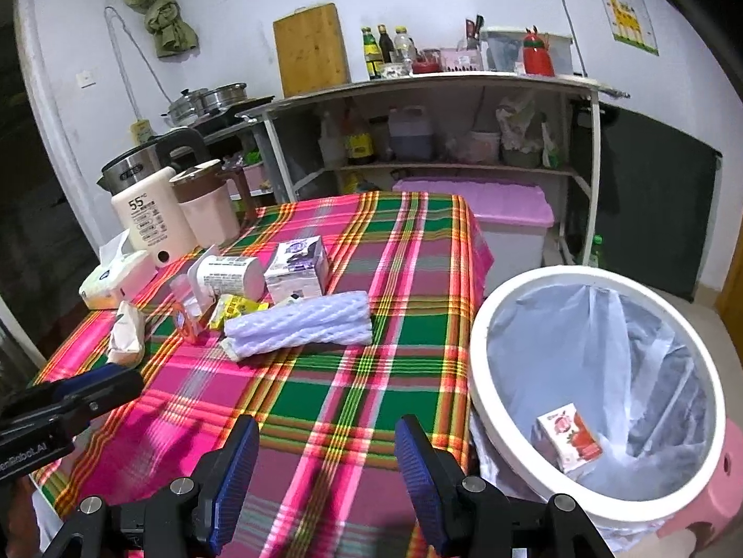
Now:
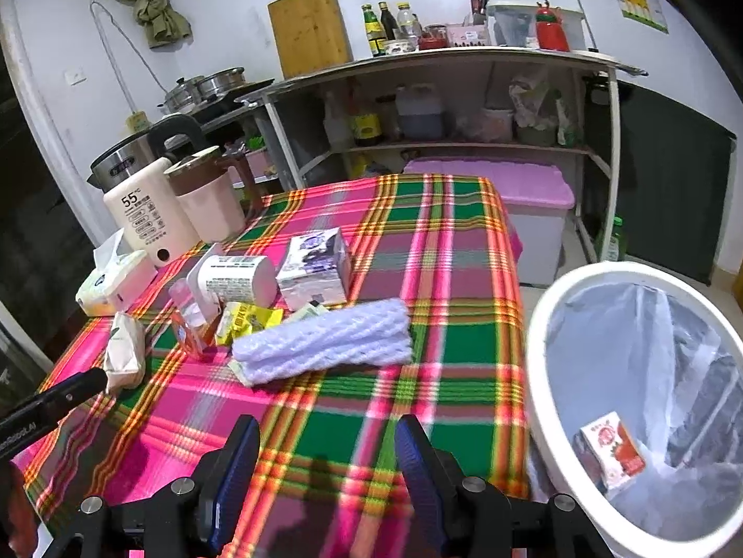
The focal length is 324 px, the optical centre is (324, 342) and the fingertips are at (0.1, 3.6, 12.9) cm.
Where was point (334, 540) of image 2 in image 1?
[300, 482]
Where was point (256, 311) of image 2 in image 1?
[245, 303]
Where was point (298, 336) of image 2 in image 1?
[278, 318]
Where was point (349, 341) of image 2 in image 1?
[320, 323]
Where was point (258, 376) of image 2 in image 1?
[244, 350]
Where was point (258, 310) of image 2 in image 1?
[247, 302]
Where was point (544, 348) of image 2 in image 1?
[488, 335]
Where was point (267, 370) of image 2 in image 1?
[251, 345]
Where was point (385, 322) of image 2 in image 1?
[350, 309]
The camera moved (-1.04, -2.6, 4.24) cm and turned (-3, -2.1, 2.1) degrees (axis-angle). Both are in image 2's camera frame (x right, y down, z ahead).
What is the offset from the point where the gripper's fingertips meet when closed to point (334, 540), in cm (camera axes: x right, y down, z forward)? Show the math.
Same point in image 1: (300, 482)
Lens distortion: too large to triangulate
Depth ≈ 14.0 cm
Right of the camera ≈ 0.5 cm
Down from the camera ≈ 9.9 cm
Offset = (right, down, depth) − fingertips = (0.5, 9.9, 14.0) − (0.1, 3.6, 12.9) = (0.4, 6.3, 1.1) cm
Between the fingers? no
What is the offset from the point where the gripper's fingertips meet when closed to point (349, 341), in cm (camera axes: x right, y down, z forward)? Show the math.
Same point in image 1: (320, 323)
Lens distortion: small
Without the rotation = (320, 323) rotated by (3, 2.1, -2.1) degrees = (331, 306)
Disparity in y = 306 − 341 = -35 px
Pixels from centre = 306 − 342 = -36 px
Depth = (focal length × move down − pixels from centre × move ahead) / disparity = (324 × (-2.6) − (-36) × 4.24) / (-35) = (-842.4 − (-152.64)) / (-35) = -689.76 / (-35) = 19.7 cm
Right of the camera = (x − centre x) × depth / focal length = (349 − 324) × 19.7 / 324 = 1.5 cm
Down from the camera = (y − centre y) × depth / focal length = (341 − 342) × 19.7 / 324 = -0.1 cm
Offset = (right, down, depth) − fingertips = (1.5, -0.1, 19.7) − (0.1, 3.6, 12.9) = (1.4, -3.7, 6.8) cm
Between the fingers? no
